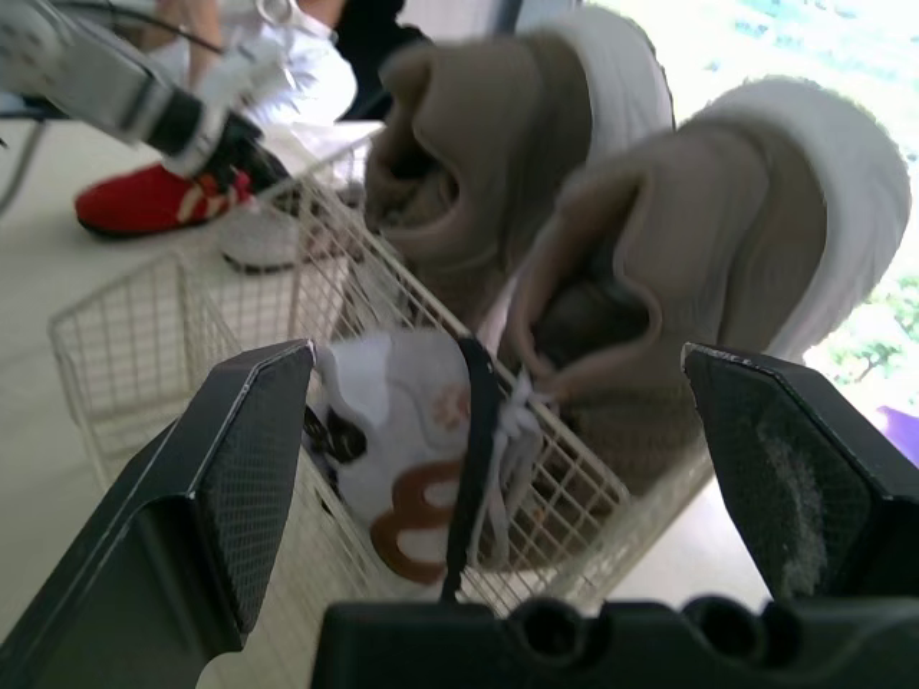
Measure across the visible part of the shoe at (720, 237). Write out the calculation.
Actual size ≈ 13.6 cm
Edges: (549, 398), (858, 108)
Size in the image = sqrt((858 - 549)^2 + (398 - 108)^2) = 424 px
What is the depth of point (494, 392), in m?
0.209
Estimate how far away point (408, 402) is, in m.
0.202
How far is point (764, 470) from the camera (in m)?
0.076
